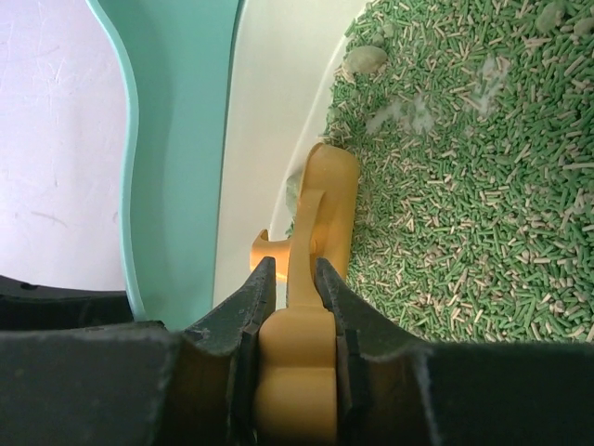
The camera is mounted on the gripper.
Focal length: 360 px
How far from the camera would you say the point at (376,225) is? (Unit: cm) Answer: 25.1 centimetres
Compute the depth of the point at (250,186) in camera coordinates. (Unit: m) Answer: 0.275 metres
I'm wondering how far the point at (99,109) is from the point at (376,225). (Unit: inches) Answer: 17.9 inches
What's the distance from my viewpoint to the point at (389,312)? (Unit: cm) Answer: 23.6 centimetres
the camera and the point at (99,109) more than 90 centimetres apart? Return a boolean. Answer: false
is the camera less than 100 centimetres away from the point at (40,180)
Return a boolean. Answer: true
